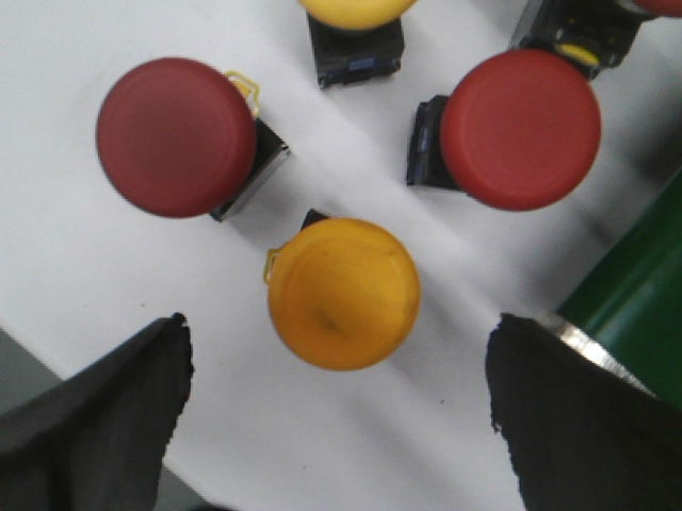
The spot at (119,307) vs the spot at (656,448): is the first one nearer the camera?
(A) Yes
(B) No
B
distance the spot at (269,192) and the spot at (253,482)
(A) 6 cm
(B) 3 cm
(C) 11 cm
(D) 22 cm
C
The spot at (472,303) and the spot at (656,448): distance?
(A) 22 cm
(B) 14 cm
B
